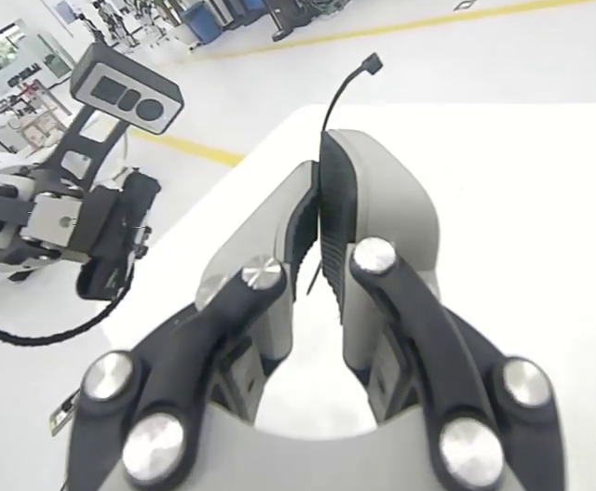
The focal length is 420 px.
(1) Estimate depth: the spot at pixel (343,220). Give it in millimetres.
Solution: The depth is 104 millimeters.
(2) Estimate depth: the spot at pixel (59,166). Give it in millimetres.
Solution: The depth is 304 millimeters.
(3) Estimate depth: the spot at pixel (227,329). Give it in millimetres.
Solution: The depth is 80 millimeters.
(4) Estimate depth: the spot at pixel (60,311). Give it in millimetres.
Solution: The depth is 2418 millimeters.
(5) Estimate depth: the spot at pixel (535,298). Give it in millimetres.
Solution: The depth is 384 millimeters.
